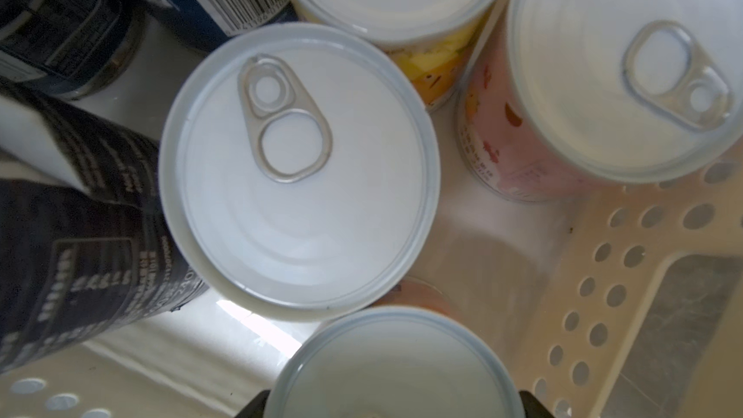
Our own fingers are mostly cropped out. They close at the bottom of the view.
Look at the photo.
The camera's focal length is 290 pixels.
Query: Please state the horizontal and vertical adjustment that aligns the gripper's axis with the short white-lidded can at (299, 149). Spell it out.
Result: Left by three centimetres, up by seven centimetres.
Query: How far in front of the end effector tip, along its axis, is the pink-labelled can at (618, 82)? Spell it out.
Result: Three centimetres.
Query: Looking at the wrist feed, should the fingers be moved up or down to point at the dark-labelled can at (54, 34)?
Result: Up.
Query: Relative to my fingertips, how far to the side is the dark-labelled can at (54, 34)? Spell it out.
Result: Left by thirteen centimetres.
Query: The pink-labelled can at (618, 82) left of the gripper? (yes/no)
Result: No.
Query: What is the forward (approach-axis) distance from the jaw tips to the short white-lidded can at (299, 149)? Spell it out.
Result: Two centimetres.
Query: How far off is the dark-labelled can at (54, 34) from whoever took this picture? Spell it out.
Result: Eleven centimetres.
